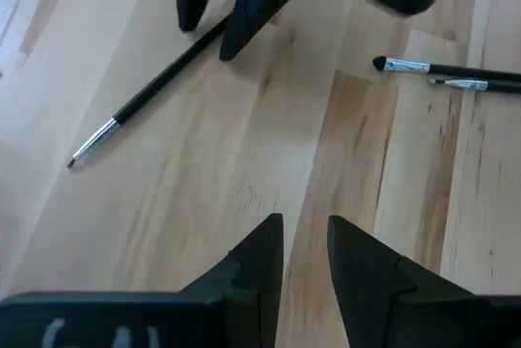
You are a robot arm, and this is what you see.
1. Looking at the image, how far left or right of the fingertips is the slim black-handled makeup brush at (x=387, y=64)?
Right 2.3 in.
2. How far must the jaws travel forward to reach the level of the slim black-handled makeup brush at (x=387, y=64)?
~4.8 in.
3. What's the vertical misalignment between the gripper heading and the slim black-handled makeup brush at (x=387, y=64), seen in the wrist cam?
Up 2.2 in.
